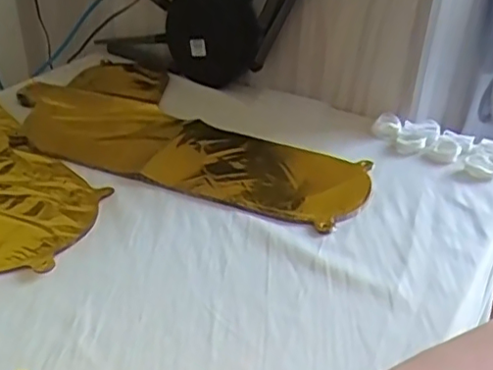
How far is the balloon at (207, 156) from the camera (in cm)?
63.2
